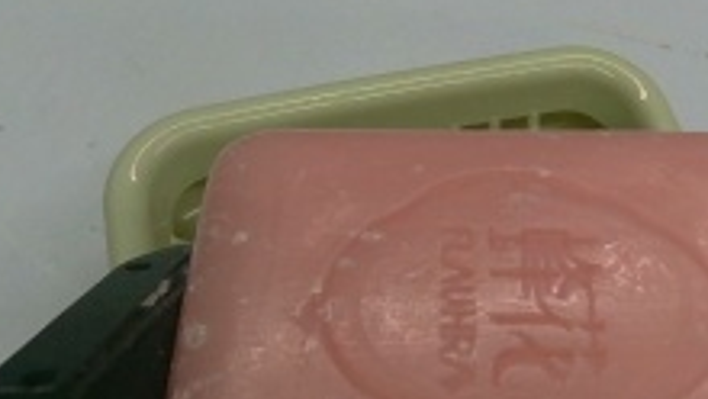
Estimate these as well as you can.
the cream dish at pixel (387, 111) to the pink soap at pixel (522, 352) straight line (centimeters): 9.8
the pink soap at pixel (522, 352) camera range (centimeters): 6.2
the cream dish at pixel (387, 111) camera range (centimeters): 15.5
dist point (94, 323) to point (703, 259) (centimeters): 6.1
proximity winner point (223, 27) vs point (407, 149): point (407, 149)
